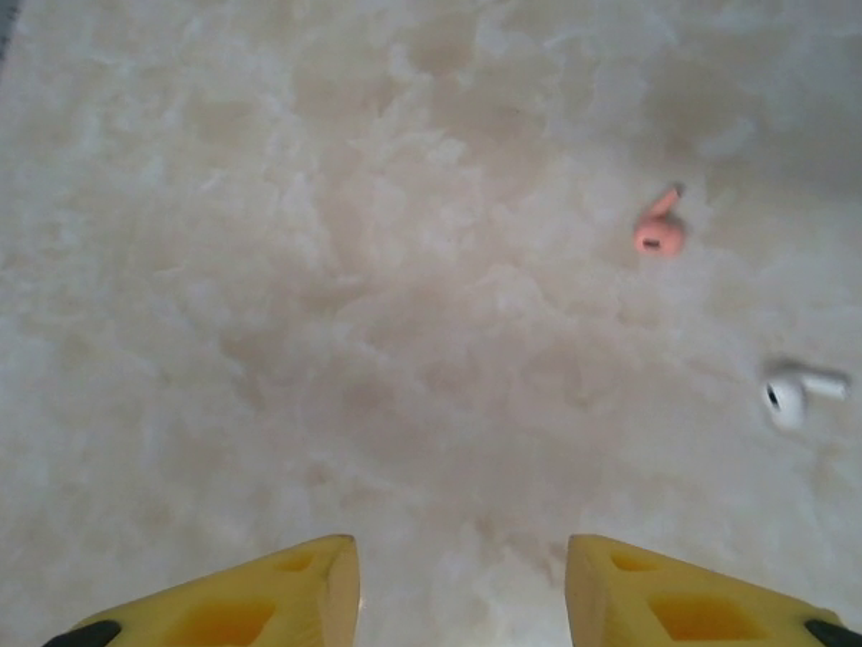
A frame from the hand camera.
<question>Find the white earbud seen at (799, 393) in the image. Is the loose coral earbud seen at (659, 227) to the right or left of it?</question>
<answer>left</answer>
<question>Direction in the image for moving the loose coral earbud seen at (659, 227) to the white earbud seen at (799, 393)? Answer up or down.</question>
<answer>down</answer>
